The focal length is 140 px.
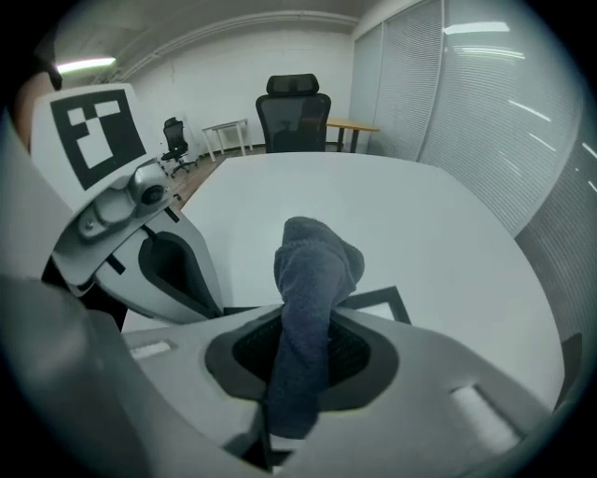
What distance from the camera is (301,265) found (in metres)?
0.094

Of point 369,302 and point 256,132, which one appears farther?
point 256,132

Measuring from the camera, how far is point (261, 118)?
0.826 m

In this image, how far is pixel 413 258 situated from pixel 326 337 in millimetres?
179

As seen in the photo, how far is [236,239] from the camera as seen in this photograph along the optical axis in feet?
0.656

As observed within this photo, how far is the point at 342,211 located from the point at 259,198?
6.34 inches

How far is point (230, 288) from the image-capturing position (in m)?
0.149

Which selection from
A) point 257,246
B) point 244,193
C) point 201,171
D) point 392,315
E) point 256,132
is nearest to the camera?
point 392,315

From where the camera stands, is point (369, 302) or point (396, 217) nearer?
point (369, 302)

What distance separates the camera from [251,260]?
0.176 m

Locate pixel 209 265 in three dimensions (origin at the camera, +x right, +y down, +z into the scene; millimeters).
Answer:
(-90, 29, 124)

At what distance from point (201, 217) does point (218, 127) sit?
325.6cm

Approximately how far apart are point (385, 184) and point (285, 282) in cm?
34.7

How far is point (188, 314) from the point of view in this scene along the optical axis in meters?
0.080

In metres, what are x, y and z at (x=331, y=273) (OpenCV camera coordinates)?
(0.020, 0.025, 0.090)

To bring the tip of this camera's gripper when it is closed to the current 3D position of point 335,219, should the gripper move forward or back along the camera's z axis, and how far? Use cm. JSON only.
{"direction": "forward", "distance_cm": 11.6}

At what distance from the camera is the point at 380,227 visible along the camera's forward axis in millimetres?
212

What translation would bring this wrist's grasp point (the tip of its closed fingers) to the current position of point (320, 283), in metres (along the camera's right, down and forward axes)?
(0.019, -0.023, -0.021)

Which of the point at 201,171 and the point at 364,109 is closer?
the point at 364,109

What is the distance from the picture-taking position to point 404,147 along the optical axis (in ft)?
4.112

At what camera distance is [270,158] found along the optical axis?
43.5 centimetres

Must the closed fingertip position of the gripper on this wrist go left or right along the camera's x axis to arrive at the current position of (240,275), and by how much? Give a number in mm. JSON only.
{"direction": "left", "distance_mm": 67}

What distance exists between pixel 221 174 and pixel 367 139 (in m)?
2.482

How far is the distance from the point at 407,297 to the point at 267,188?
0.311 m

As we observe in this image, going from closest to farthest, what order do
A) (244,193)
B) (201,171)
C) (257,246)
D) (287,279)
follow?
(287,279)
(257,246)
(244,193)
(201,171)

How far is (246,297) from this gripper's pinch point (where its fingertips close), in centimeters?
6.6

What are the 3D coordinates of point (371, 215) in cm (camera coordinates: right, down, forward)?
(12.3, -3.6, 23.1)
